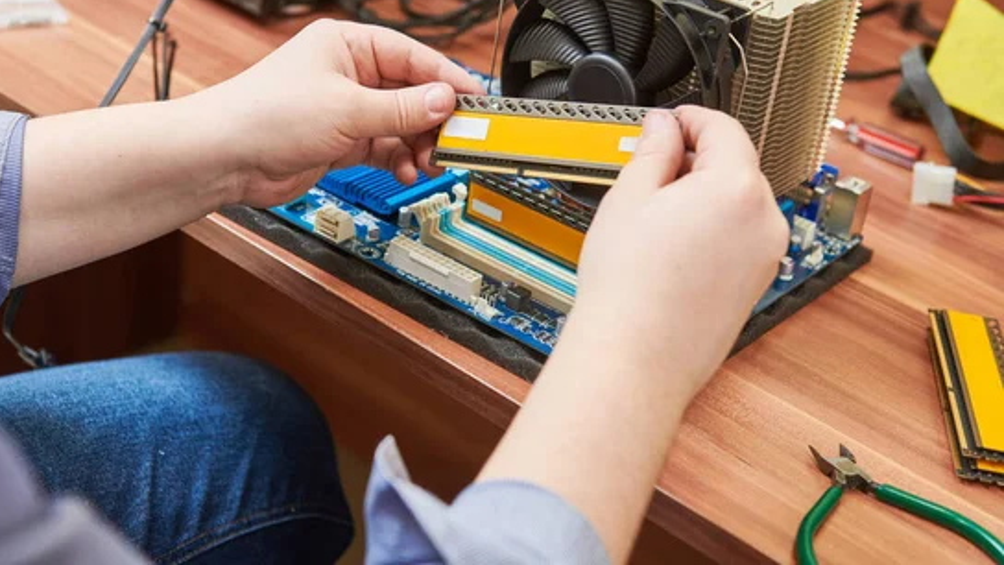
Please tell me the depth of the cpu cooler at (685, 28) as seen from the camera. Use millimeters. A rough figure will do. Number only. 964
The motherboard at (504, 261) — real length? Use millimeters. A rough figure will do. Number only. 303
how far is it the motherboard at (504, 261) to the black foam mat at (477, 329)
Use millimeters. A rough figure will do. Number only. 50
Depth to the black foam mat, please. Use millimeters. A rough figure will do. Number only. 987
